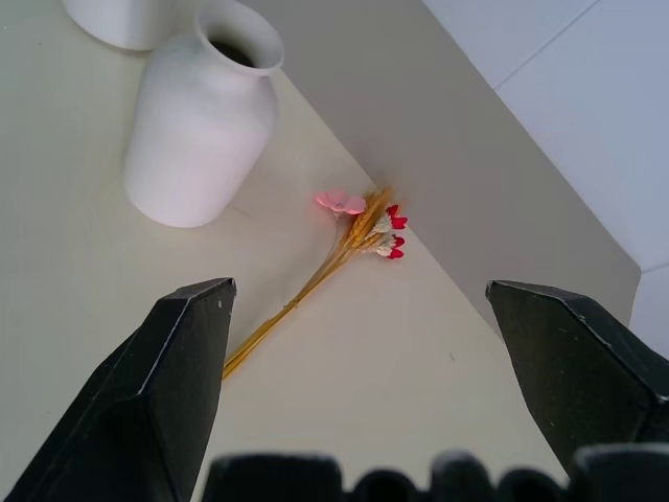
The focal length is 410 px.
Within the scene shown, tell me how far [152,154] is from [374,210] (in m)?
0.246

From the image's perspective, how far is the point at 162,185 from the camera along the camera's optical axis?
0.834 ft

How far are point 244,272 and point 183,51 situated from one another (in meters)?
0.165

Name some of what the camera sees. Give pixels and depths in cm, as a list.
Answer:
- slim bouquet (336, 256): 38.7 cm

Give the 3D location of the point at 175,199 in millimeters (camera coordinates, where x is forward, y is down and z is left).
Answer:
(262, -32, 98)

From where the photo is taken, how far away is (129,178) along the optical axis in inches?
10.49

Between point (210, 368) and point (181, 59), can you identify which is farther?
point (181, 59)

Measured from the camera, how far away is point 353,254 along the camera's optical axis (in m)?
0.403

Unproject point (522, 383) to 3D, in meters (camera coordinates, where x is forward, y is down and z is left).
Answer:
(0.089, 0.029, -0.042)

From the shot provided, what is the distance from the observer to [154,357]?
2.47 inches

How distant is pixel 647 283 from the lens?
0.693m

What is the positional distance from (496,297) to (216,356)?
68 millimetres

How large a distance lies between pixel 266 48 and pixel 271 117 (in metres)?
0.038

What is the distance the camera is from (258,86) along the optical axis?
0.221 meters

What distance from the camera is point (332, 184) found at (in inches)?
16.94

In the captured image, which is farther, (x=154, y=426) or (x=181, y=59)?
(x=181, y=59)

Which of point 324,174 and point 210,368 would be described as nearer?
point 210,368

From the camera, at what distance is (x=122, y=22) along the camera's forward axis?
0.309 metres
